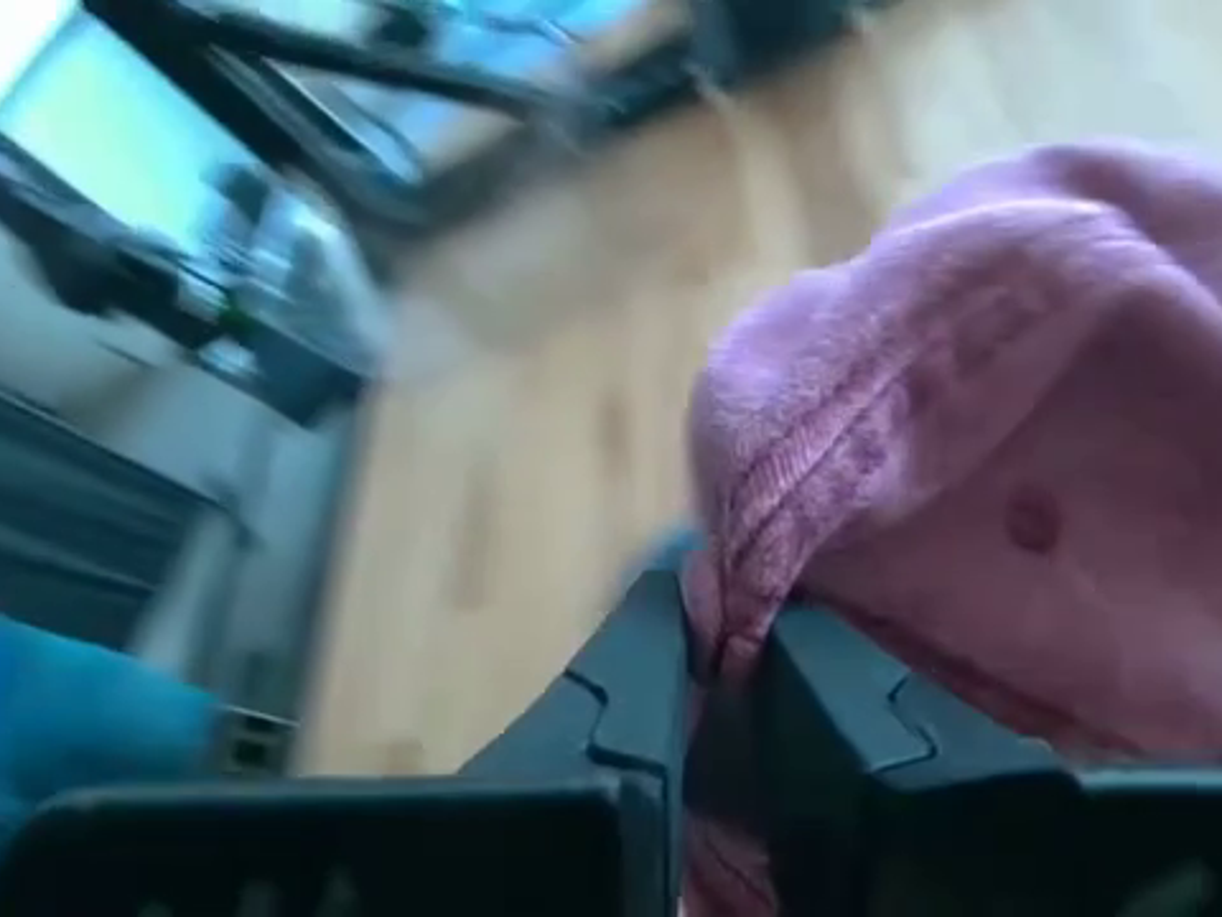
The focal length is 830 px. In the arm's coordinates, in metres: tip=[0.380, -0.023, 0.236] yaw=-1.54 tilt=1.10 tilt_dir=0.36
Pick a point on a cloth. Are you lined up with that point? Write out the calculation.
Cloth: pixel (1065, 424)
Where the gripper would land if lowered vertically: (1055, 885)
Error right in the image: about 0.047 m
Error up in the image: about 0.030 m
Image right, in the arm's axes = (cos(yaw), sin(yaw)) = (cos(-1.54), sin(-1.54)) = (0.031, -1.000)
Image up, in the arm's axes = (-sin(yaw), cos(yaw)) = (1.000, 0.031)
Move = error right * image right + error up * image up = 0.047 * (0.031, -1.000) + 0.030 * (1.000, 0.031) = (0.031, -0.046) m
Target = tip + move = (0.380, -0.023) + (0.031, -0.046) = (0.411, -0.069) m
Length of the move = sqrt(0.031^2 + (-0.046)^2) = 0.055 m
Lined up (within 0.02 m)? 0.055 >= 0.02, so no
